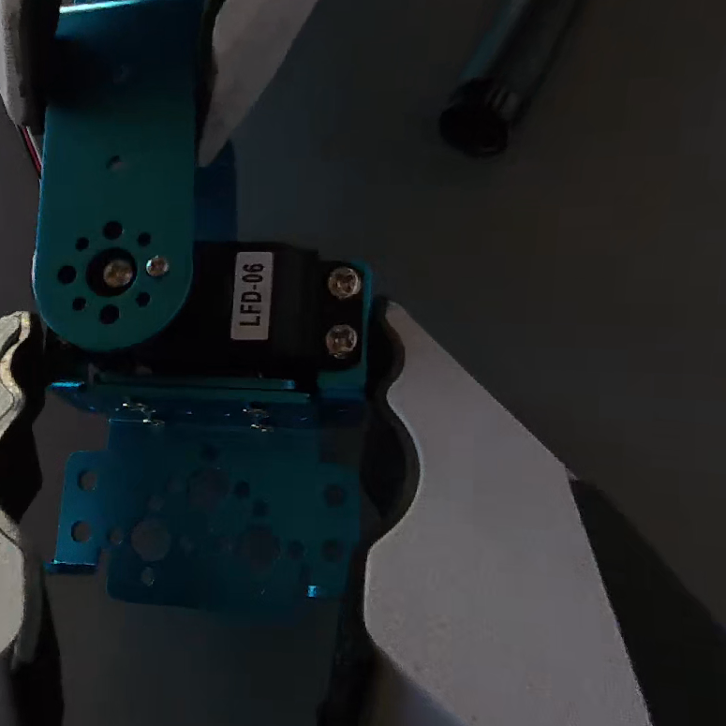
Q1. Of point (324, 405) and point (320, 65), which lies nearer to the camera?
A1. point (324, 405)

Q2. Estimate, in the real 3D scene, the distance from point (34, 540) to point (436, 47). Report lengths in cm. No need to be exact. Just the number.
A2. 16

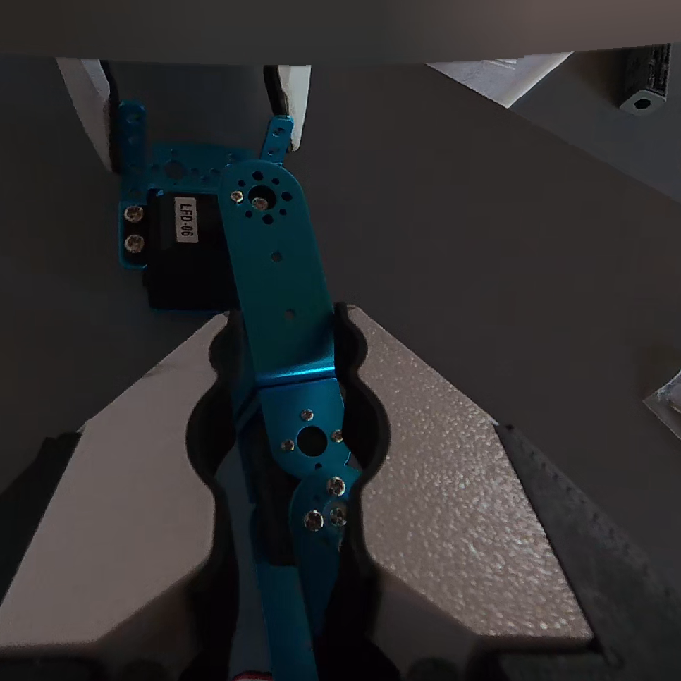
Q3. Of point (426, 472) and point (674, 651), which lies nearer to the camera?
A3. point (674, 651)

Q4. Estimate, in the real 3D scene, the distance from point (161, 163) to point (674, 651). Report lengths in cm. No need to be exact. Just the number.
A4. 19

